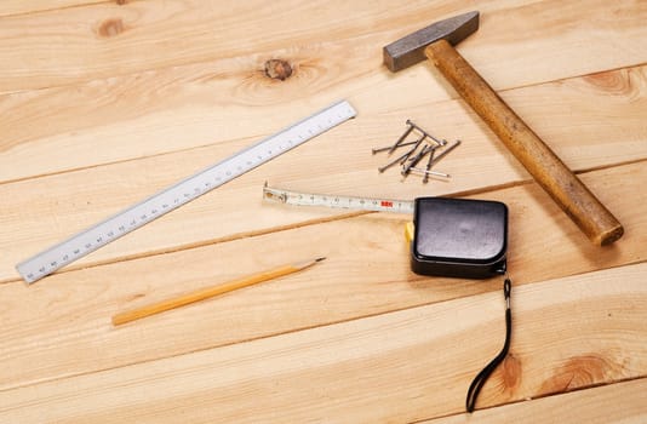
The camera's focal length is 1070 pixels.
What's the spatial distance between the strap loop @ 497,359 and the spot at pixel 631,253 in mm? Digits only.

142

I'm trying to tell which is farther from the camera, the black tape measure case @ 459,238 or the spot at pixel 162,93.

spot at pixel 162,93

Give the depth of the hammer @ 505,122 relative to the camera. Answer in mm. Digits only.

869

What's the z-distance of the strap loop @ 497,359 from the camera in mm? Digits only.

807

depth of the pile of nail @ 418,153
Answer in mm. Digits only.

897

